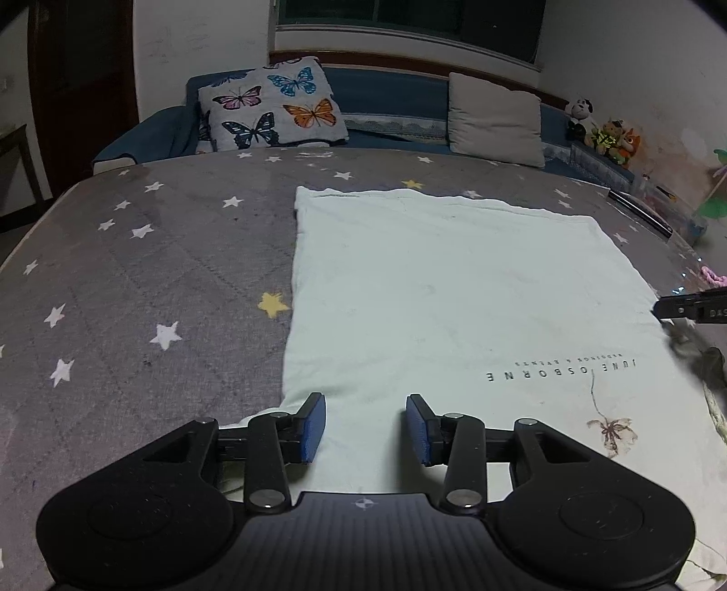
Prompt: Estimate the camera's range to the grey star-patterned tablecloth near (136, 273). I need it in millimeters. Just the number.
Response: 231

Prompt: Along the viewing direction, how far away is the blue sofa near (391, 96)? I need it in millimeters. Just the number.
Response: 1471

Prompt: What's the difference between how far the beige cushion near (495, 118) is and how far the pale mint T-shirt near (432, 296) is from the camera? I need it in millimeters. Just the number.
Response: 1234

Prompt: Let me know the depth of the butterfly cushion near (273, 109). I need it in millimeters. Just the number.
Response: 1195

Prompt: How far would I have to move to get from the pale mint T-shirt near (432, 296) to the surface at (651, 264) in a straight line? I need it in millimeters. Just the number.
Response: 374

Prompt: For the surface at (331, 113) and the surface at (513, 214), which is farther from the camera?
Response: surface at (331, 113)

